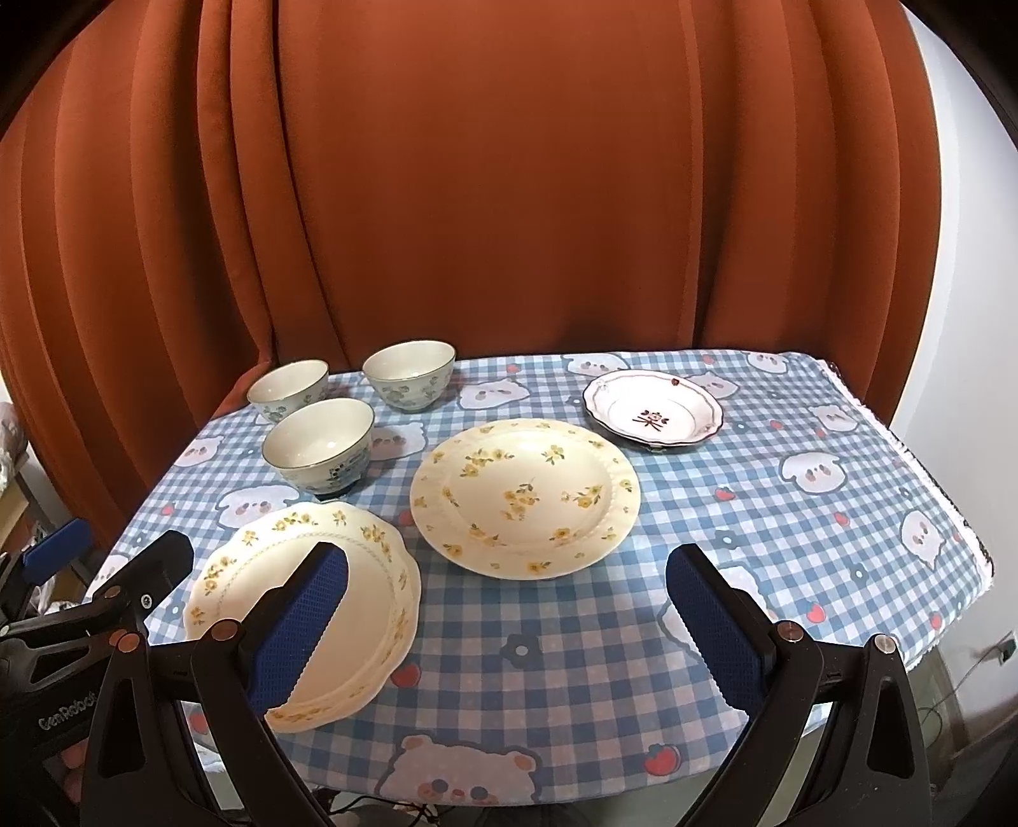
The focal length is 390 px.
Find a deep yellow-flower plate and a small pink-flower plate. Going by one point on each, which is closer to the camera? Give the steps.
Deep yellow-flower plate: pixel (510, 498), depth ≈ 37.8 cm
Small pink-flower plate: pixel (655, 409), depth ≈ 49.6 cm
Depths: 37.8 < 49.6
Closer to the camera: deep yellow-flower plate
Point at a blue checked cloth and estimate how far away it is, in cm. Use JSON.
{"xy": [571, 688], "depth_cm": 22.9}
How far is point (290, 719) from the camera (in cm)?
17.6
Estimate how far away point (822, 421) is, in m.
0.465
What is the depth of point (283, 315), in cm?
55.3
